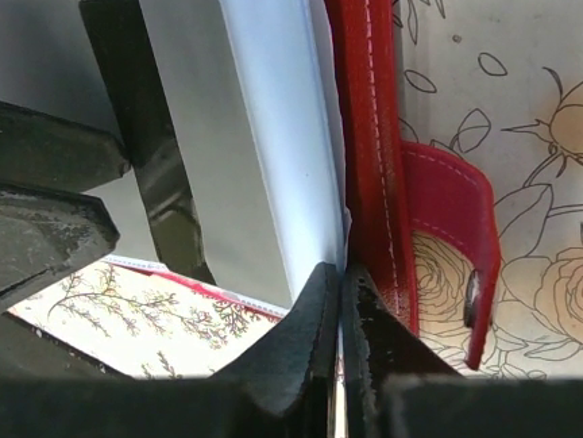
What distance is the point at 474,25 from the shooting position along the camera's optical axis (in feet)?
0.344

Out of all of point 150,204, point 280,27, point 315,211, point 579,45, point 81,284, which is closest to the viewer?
point 579,45

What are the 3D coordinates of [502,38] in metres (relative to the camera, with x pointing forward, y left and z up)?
(0.103, -0.039, 0.033)

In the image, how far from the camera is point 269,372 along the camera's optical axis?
80mm

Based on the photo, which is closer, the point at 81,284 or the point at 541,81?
the point at 541,81

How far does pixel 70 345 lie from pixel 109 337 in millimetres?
42

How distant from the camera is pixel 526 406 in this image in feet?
0.104

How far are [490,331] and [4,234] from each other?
0.376 ft

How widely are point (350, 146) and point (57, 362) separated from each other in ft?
0.809

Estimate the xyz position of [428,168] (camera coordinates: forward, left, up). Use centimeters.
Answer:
(12.4, -3.0, 1.1)

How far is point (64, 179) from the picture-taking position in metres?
0.176

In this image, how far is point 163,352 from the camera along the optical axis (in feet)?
0.791

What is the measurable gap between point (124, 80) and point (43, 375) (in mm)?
234

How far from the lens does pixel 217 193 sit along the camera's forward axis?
0.158 meters

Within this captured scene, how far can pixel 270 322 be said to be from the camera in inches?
7.44

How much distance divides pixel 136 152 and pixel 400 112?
8.4 centimetres

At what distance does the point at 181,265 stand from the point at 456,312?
8.9 cm

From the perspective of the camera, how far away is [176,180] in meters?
0.167

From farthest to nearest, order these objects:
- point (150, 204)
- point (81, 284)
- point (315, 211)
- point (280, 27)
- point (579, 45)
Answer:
1. point (81, 284)
2. point (150, 204)
3. point (315, 211)
4. point (280, 27)
5. point (579, 45)

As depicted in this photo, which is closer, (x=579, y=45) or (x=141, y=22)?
(x=579, y=45)

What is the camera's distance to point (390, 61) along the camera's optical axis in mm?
115

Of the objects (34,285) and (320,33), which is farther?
(34,285)

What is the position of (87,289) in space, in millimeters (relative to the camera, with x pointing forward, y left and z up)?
(254, 85, -30)
